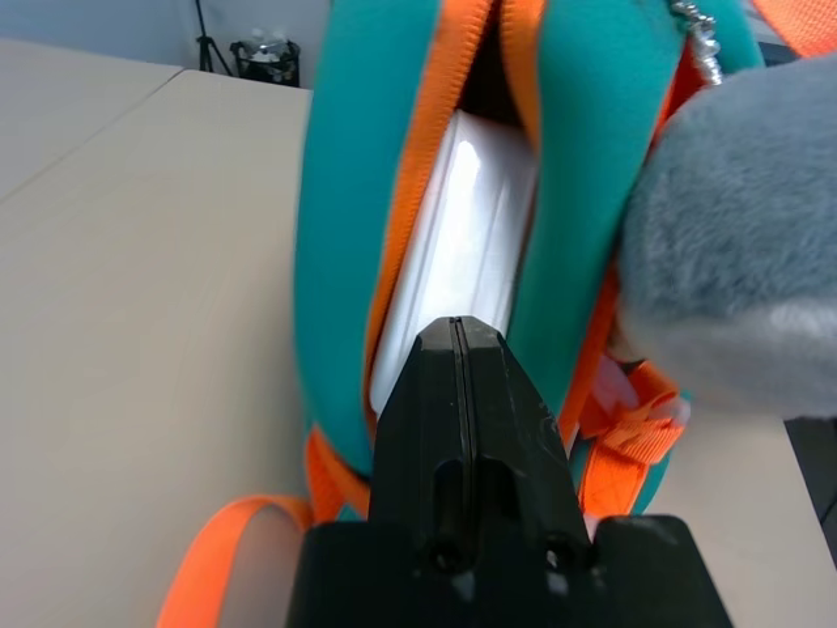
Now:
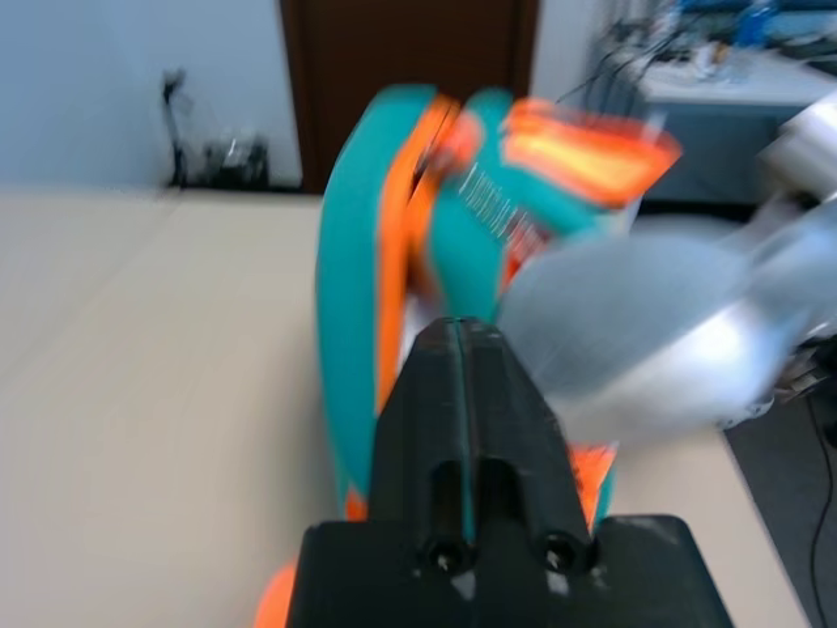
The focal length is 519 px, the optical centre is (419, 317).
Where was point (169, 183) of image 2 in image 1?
hidden
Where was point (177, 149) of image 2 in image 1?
[204, 38]
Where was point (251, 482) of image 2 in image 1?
[223, 390]
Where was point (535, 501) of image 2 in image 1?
on the gripper
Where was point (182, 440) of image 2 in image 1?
[148, 331]
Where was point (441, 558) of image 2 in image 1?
on the gripper
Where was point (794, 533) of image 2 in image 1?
hidden
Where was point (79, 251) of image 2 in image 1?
[63, 107]
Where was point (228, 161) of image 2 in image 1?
[258, 56]
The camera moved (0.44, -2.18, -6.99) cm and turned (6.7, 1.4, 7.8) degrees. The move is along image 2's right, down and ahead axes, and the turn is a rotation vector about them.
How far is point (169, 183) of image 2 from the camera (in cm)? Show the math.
Same point in image 1: hidden, so can't triangulate
Depth by eye ≈ 222.2 cm
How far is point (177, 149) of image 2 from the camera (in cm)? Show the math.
Same point in image 1: (204, 38)
Lens distortion: small
With the camera's turn undone = (204, 38) rotated by (-6.7, -1.4, -7.8) degrees = (170, 140)
Parallax in y = 140 - 149 = -9 px, too small to triangulate
Depth by eye ≈ 212.0 cm
